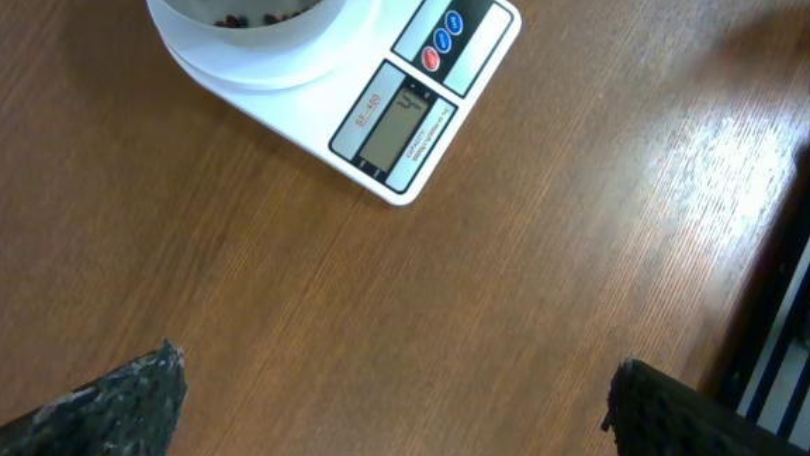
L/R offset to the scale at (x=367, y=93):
2.2 cm to the left
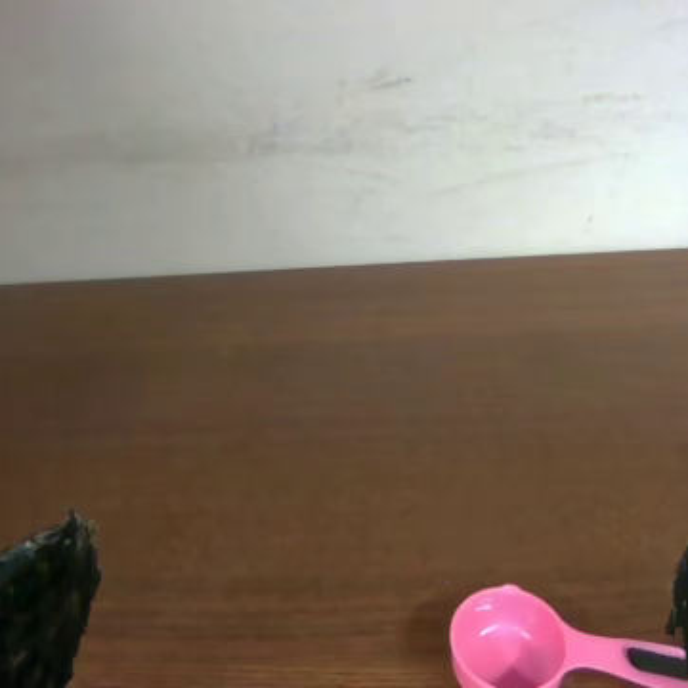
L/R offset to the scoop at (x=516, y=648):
5.0 cm to the right
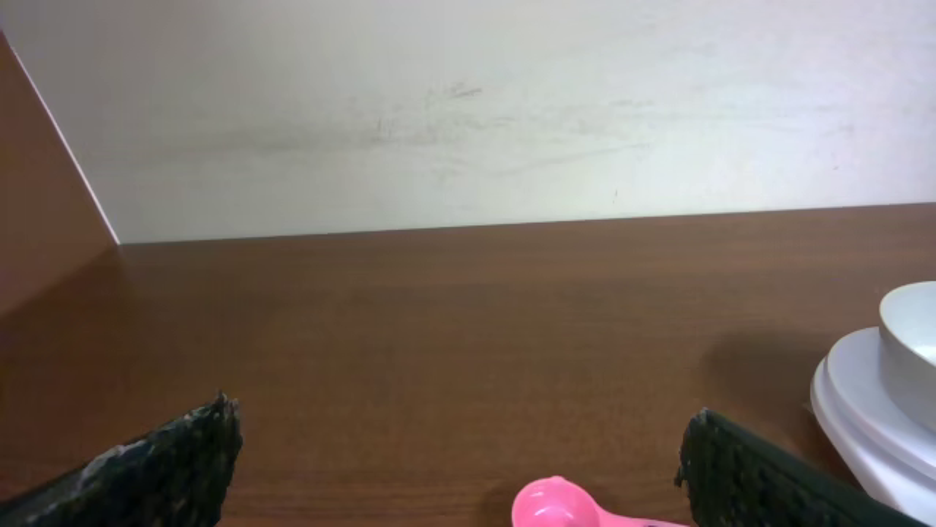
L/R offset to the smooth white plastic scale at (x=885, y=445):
22.5 cm to the right
